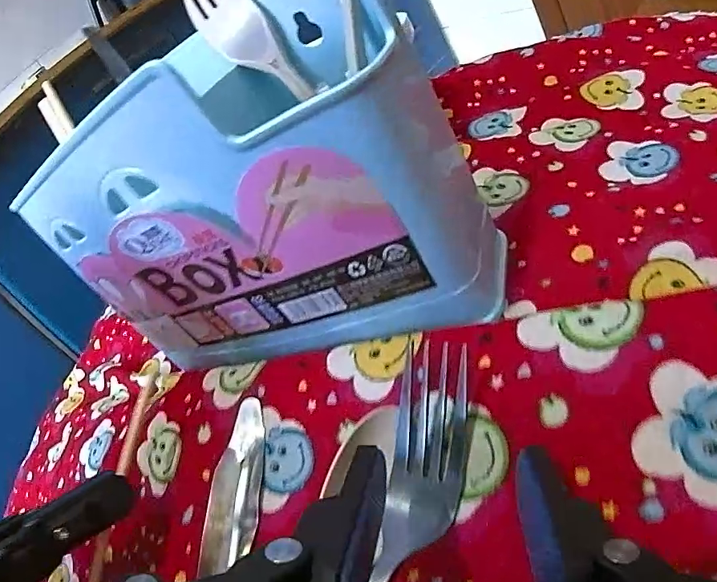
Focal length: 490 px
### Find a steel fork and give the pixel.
(427, 468)

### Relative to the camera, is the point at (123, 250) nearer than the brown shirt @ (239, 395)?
I don't see the brown shirt anywhere in the frame.

